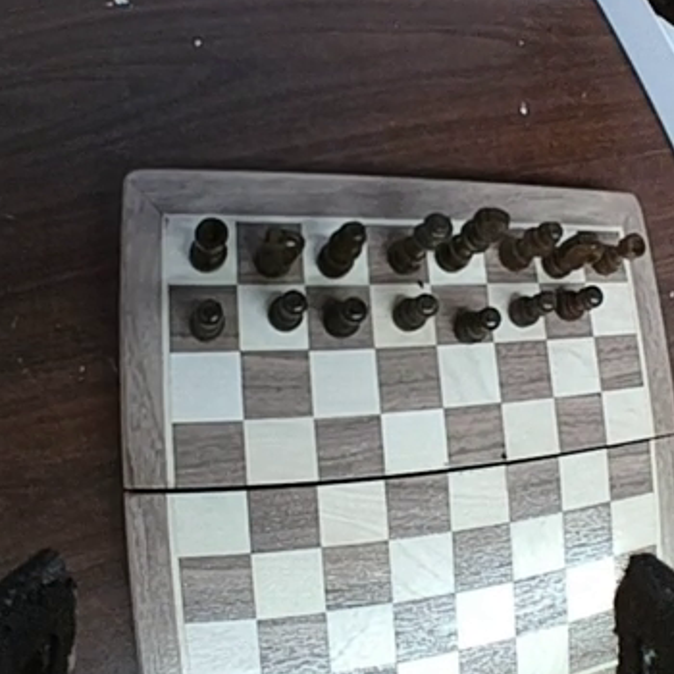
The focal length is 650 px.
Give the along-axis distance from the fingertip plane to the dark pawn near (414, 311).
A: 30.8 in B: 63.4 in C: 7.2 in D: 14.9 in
C

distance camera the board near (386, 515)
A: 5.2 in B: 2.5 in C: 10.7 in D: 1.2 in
C

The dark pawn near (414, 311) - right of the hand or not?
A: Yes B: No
A

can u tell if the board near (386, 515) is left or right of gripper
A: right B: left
A

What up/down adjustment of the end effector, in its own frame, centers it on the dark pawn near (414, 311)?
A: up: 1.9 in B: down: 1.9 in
B

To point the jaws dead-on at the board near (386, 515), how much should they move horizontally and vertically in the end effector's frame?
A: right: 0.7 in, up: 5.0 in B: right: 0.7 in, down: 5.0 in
B

